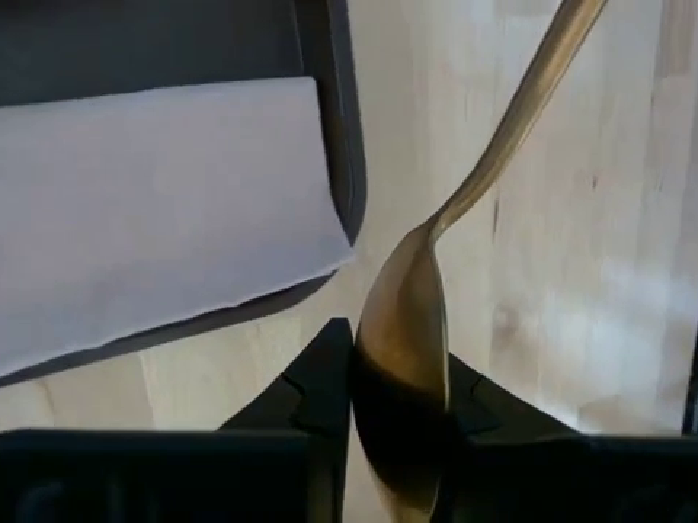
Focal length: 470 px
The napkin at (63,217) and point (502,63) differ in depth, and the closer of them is the napkin at (63,217).
